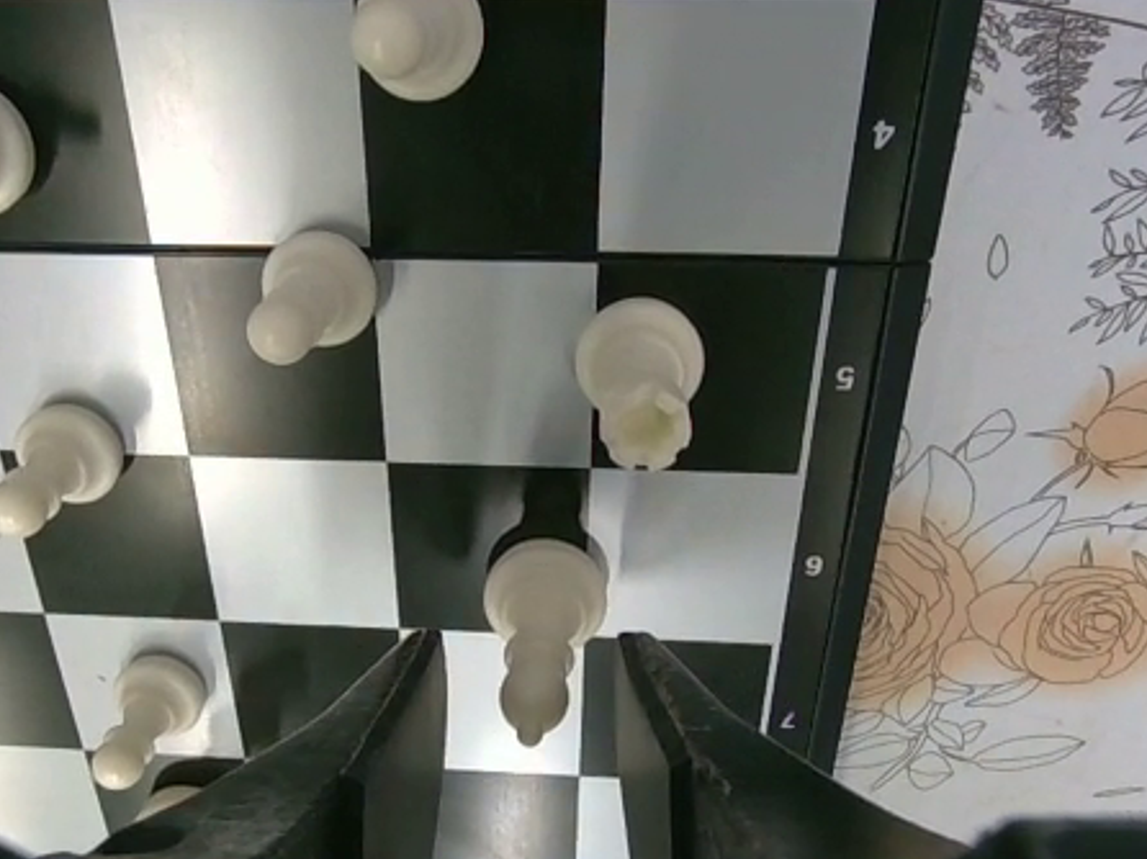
**If the white pawn at pixel (543, 585) stays put and the cream-white pawn at pixel (70, 451) is nudged so they separate, which way is the cream-white pawn at pixel (70, 451) nudged, left or right, as the camera sees it?
(A) left
(B) right**
(A) left

**Which way, left or right in the image, would the cream-white pawn at pixel (70, 451) be shoved if the white pawn at pixel (543, 585) were pushed straight into it?
(A) right
(B) left**
(B) left

